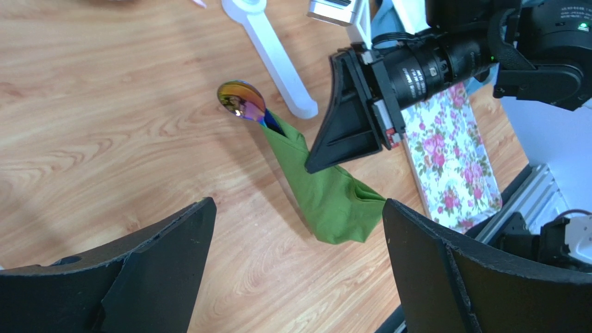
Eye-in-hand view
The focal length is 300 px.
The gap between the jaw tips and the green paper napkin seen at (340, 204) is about 20.8 cm.
